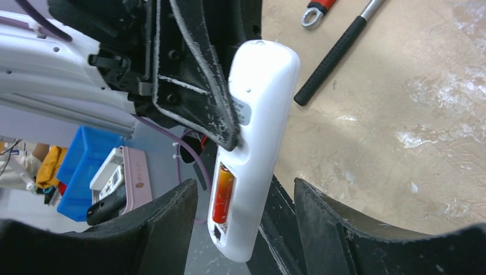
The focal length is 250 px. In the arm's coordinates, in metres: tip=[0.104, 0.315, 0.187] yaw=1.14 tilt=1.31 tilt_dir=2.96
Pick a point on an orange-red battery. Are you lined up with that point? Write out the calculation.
Orange-red battery: at (225, 183)
Spot straight below the gripper: (244, 184)
Error right in the image ~ -0.011 m
Error up in the image ~ 0.002 m
Image right, in the arm's axes = (cos(yaw), sin(yaw)) = (cos(1.14), sin(1.14)) = (0.418, 0.909)
Image up, in the arm's axes = (-sin(yaw), cos(yaw)) = (-0.909, 0.418)
Move = error right * image right + error up * image up = -0.011 * (0.418, 0.909) + 0.002 * (-0.909, 0.418) = (-0.006, -0.009) m
Goal = tip + move = (0.104, 0.315) + (-0.006, -0.009) = (0.098, 0.306) m
Length of the move = sqrt((-0.006)**2 + (-0.009)**2) = 0.011 m
Lined up (within 0.02 m)? 0.011 < 0.02, so yes
